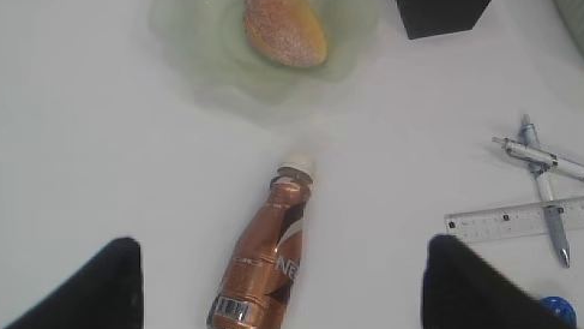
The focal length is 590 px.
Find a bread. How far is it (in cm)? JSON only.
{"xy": [283, 28], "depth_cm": 55.1}
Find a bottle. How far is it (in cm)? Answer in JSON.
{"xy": [248, 307], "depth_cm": 45.0}
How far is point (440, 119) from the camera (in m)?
0.589
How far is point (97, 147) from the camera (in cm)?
55.9
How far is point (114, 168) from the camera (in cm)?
55.1
